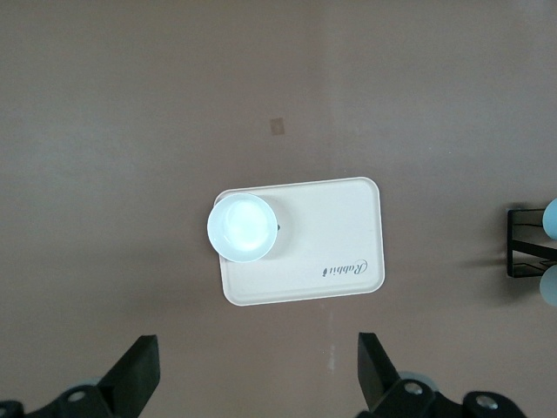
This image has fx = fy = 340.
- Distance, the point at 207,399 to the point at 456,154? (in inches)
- approx. 26.4 in
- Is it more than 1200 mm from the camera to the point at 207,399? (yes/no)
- no
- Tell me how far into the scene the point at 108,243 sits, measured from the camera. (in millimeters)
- approx. 627 mm
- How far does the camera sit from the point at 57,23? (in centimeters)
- approx. 59.0 cm
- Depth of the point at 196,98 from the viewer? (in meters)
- approx. 0.606 m
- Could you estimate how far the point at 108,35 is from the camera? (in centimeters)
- approx. 59.3 cm
